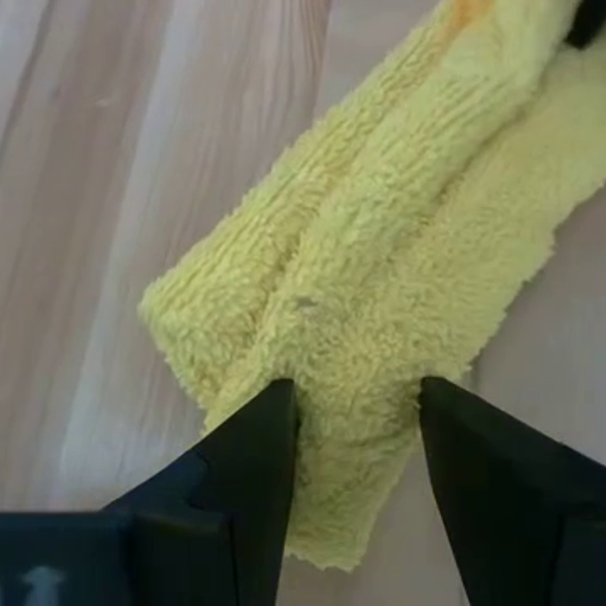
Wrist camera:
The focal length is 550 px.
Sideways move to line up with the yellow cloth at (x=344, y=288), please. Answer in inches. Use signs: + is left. 0.1
